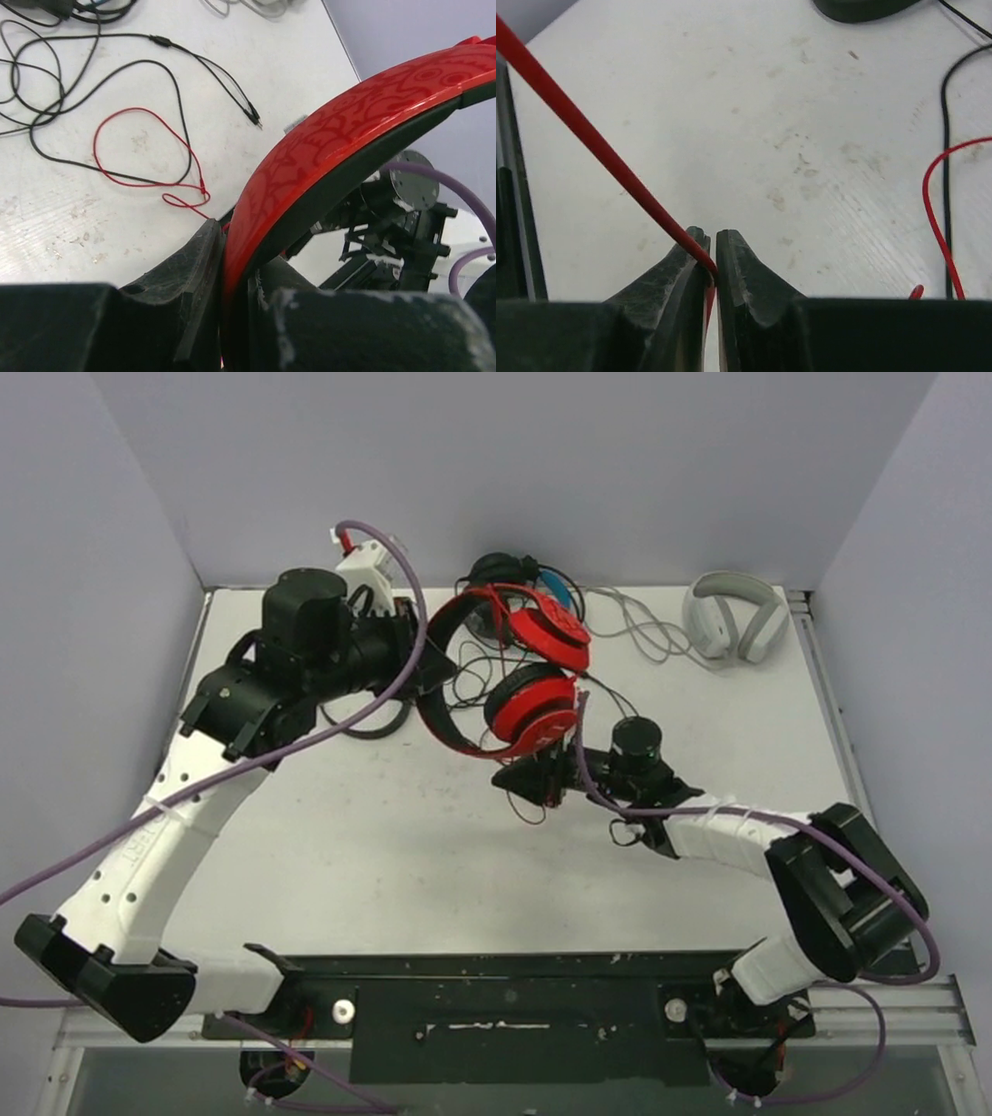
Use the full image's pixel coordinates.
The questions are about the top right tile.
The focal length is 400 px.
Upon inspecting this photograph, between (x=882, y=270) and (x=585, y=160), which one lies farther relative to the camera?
(x=585, y=160)

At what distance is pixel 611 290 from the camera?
327mm

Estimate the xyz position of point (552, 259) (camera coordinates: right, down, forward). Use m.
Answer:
(-0.186, 0.071, 0.369)

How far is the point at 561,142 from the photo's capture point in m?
0.441

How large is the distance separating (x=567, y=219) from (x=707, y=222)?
16.0 centimetres

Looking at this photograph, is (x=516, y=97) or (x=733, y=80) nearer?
(x=733, y=80)

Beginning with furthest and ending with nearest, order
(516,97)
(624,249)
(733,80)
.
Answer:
1. (516,97)
2. (733,80)
3. (624,249)

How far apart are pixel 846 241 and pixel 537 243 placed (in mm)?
306

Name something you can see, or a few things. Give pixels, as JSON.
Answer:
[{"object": "thin red cable", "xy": [565, 110]}]

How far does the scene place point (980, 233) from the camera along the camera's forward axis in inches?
9.59

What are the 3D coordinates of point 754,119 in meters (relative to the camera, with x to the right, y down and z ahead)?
(0.009, -0.057, 0.346)

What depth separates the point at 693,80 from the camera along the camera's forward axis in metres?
0.398

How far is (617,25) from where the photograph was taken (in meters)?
0.498

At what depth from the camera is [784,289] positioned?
8.8 cm

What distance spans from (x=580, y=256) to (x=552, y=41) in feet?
1.170

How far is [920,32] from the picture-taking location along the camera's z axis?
0.320 metres

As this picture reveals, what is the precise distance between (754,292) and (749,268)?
0.016 meters

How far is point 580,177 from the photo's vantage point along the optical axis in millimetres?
403
